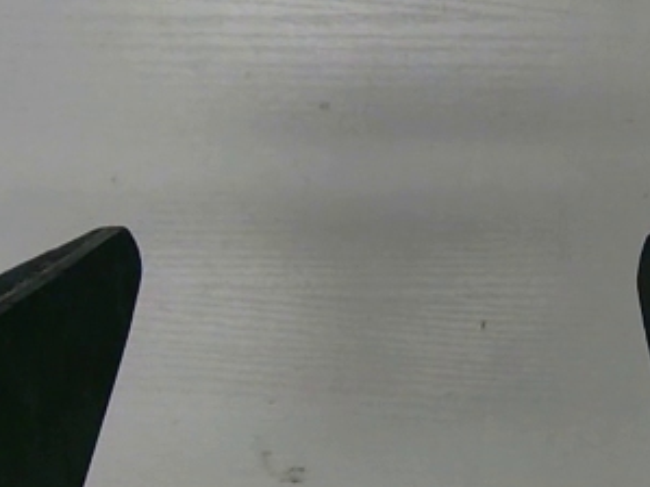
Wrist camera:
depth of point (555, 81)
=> 27.4 cm
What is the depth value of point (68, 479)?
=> 13.1 cm
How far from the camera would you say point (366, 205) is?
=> 28.8 cm
